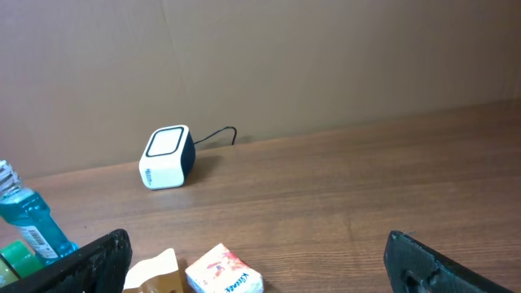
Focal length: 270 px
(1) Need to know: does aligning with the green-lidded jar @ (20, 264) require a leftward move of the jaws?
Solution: Yes.
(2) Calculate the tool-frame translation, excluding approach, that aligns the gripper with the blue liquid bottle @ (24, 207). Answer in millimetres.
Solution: Left by 274 mm, down by 122 mm.
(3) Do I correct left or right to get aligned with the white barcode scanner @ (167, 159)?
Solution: Left.
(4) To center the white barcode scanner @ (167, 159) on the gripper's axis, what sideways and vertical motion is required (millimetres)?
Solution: Left by 176 mm, down by 162 mm.
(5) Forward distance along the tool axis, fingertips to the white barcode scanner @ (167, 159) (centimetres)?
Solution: 37.4 cm.
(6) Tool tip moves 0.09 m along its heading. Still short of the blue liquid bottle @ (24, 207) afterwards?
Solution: Yes.
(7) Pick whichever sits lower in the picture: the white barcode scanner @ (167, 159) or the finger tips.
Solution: The finger tips.
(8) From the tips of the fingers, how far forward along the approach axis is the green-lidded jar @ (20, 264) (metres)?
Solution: 0.162 m.
